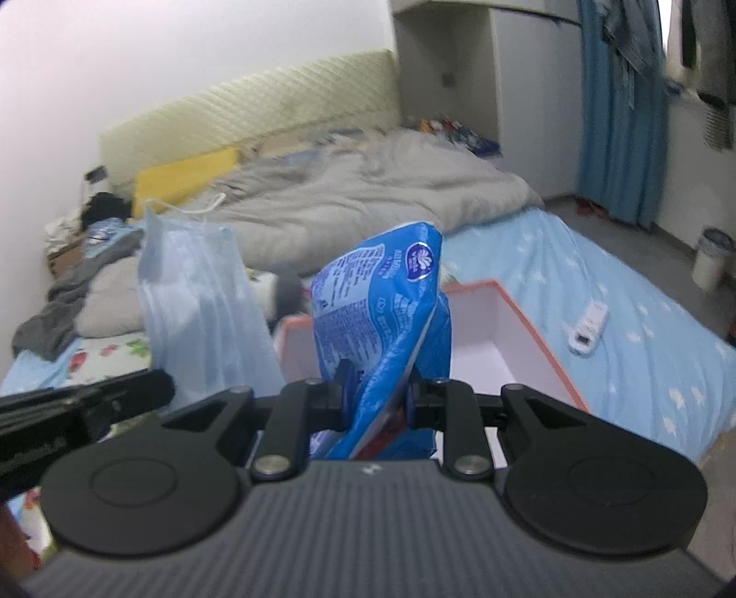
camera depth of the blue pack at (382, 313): 13.0 cm
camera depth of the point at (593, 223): 192.1 cm
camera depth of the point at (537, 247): 74.0 cm
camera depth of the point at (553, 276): 64.3 cm
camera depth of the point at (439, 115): 200.8 cm
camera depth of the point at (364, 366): 13.7 cm
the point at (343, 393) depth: 10.0 cm
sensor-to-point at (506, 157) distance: 182.7 cm
